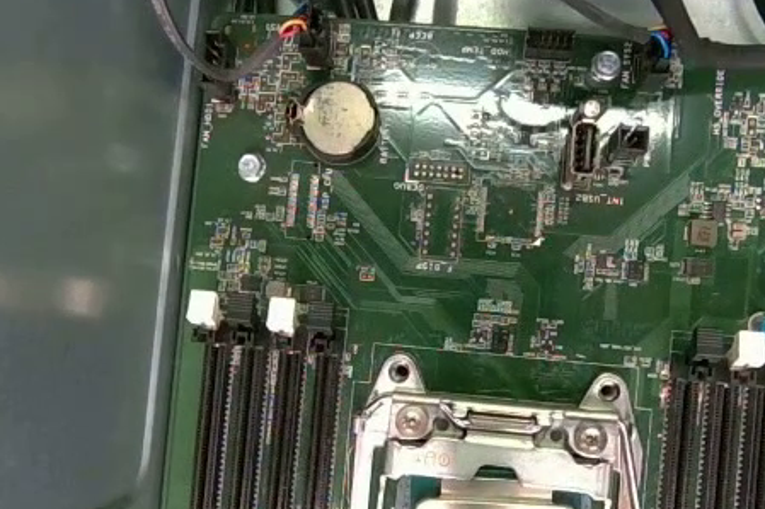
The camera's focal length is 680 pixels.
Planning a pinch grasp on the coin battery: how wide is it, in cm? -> Somewhere near 2.2 cm.
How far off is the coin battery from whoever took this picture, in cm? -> That's 18.0 cm.
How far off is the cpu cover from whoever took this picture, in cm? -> It's about 17.4 cm away.
